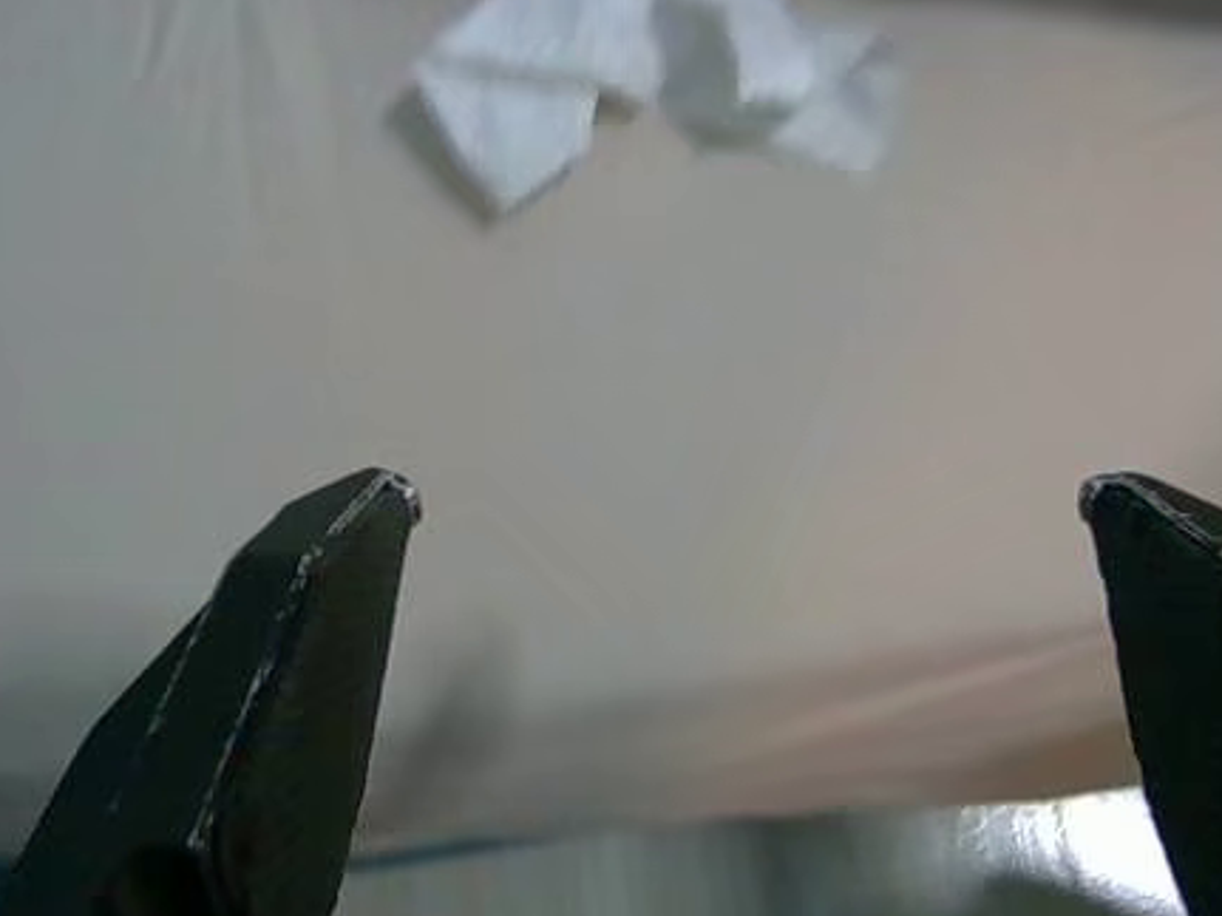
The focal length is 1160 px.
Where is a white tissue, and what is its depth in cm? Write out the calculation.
Location: (670, 21)
Opposite edges: (415, 83), (872, 37)
Size in pixels = √((872 − 415)² + (83 − 37)²) = 459 px
Physical size ≈ 13.5 cm
Distance from the camera = focal length × physical size / size in pixels = 1160 × 13.5 / 459 = 34.1 cm
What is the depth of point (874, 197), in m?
0.33
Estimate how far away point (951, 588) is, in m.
0.29
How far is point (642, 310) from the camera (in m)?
0.33
